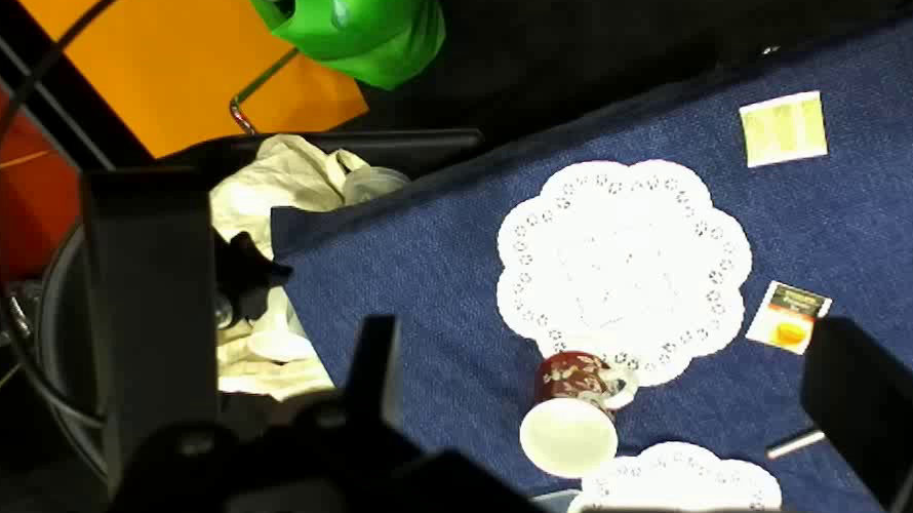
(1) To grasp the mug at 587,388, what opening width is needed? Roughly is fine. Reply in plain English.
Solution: Probably around 8cm.
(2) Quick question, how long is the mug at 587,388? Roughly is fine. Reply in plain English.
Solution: Maybe 12cm.
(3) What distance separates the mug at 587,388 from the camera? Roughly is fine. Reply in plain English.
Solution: Its depth is about 74cm.
